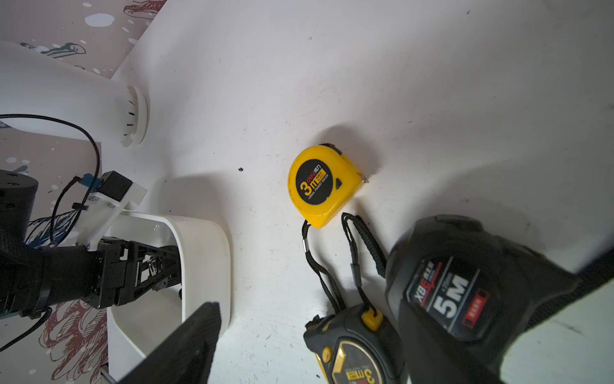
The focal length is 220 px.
How far does the yellow tape measure at column 315, row 186 lie from the point of view of this shot?
175 millimeters.
The black-and-yellow tape measure at column 355, row 352 is how far from the camera?
147 millimeters.
Depth estimate for pixel column 169, row 197, please.
369 millimeters.
So how far away from us is pixel column 275, row 324 in this picture?
234 millimeters.
Let me know the depth of pixel column 518, row 213.
127 millimeters.
Please compute the straight-line distance between the yellow tape measure at column 315, row 186 and the black-and-yellow tape measure at column 355, row 352.
113 millimeters.
Need depth of pixel column 488, row 122 from the camera.
135 millimeters.
